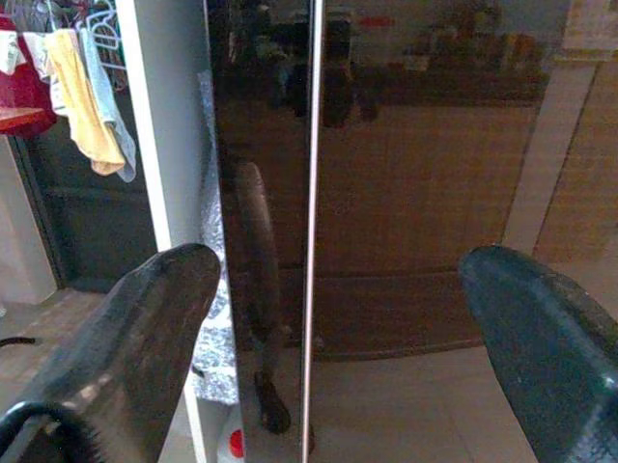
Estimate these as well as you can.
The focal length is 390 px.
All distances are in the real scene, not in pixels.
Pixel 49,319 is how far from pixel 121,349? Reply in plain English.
Going straight from pixel 121,349 to pixel 49,319 covers 146.3 centimeters.

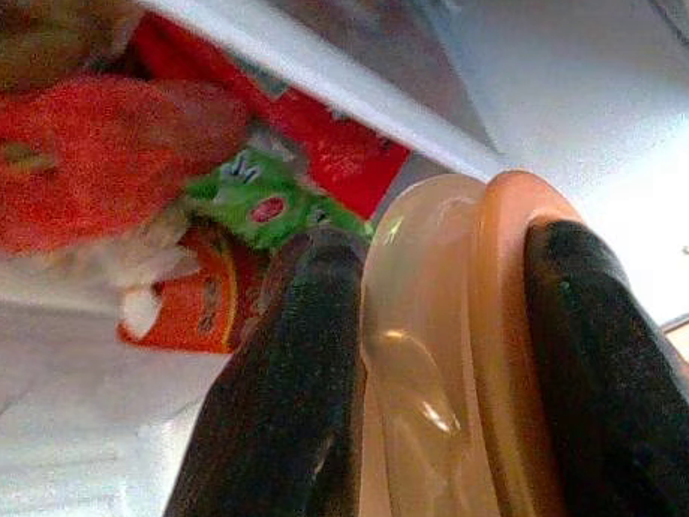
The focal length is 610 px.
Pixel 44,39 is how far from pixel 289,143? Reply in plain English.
Going straight from pixel 289,143 to pixel 44,39 covers 13.5 centimeters.

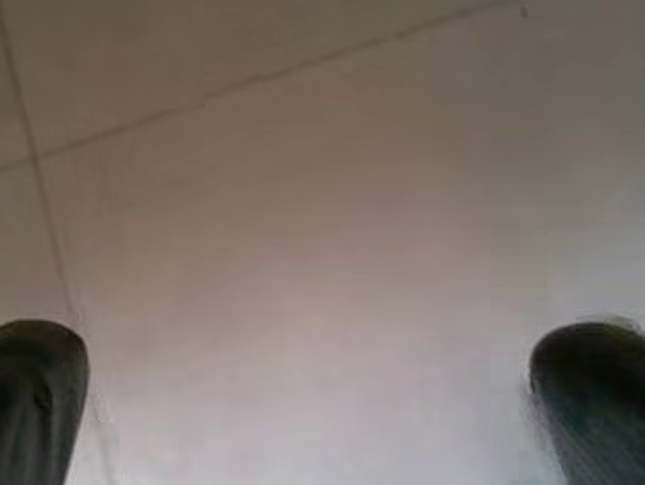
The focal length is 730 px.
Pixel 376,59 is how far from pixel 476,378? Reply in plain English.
Going straight from pixel 476,378 to pixel 376,59 covers 24.0 centimeters.

